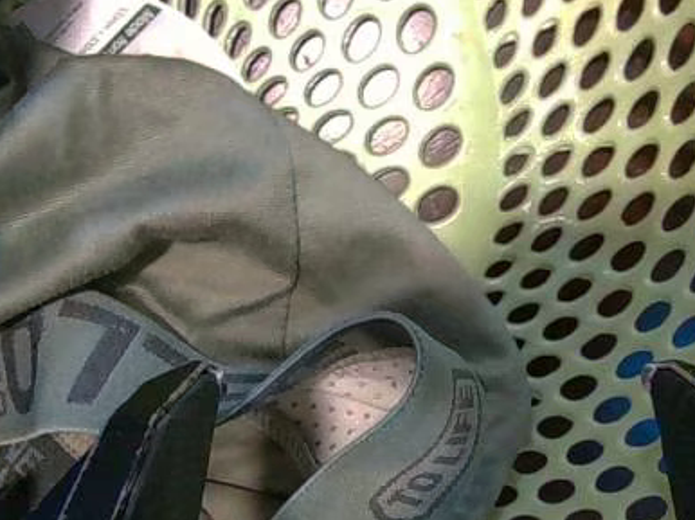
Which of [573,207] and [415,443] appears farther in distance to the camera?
[573,207]

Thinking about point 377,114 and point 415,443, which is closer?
point 415,443

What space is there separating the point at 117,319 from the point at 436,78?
0.373ft

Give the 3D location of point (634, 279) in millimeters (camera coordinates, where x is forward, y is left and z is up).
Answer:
(179, -72, -5)

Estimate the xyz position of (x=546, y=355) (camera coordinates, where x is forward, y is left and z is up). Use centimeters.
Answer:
(18.0, -5.0, -2.4)

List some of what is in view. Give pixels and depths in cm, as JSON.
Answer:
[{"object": "grey-green garment", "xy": [173, 229], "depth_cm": 16.3}]

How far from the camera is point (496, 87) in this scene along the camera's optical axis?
212mm

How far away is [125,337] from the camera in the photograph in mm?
155

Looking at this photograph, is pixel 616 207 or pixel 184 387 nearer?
pixel 184 387

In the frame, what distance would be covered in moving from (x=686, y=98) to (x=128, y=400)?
0.481 feet

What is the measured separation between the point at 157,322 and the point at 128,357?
0.013 m

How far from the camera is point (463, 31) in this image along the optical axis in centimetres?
21.2

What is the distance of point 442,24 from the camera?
8.35 inches

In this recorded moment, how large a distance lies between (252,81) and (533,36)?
80 mm

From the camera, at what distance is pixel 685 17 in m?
0.169

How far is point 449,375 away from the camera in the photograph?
0.142 meters

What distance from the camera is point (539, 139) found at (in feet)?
0.678

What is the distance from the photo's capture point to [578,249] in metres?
0.193
